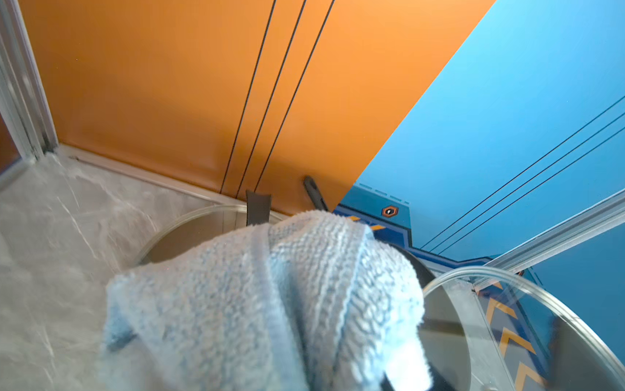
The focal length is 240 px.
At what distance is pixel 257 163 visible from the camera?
1.751 feet

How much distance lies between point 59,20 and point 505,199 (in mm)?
921

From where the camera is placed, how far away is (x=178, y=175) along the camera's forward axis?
0.567 m

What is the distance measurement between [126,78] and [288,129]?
282 millimetres

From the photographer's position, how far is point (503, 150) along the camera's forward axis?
49.5 cm

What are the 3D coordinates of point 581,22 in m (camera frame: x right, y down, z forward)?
(0.397, -0.239, 0.338)

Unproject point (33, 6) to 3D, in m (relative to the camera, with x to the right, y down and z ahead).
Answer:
(-0.393, -0.251, 0.343)

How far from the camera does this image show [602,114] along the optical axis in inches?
17.17

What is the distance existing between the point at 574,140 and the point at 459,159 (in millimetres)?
220

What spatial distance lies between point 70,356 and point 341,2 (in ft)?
1.875

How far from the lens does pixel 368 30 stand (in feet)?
1.148

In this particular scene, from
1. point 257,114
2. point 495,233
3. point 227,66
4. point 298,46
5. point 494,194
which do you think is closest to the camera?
point 298,46

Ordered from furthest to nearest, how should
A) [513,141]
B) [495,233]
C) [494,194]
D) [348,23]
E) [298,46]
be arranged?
[495,233]
[494,194]
[513,141]
[298,46]
[348,23]

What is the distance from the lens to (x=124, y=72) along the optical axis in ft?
1.326

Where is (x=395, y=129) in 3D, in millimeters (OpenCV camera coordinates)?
(162, -122, 468)

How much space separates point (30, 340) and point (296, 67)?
0.501 meters

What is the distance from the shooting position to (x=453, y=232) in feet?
2.281

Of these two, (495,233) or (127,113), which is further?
(495,233)

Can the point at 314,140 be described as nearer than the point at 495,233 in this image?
Yes

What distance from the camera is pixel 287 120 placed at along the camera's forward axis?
458 millimetres

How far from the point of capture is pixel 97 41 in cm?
37.2

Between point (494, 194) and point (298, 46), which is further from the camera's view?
point (494, 194)

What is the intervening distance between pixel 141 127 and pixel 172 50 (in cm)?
17.5
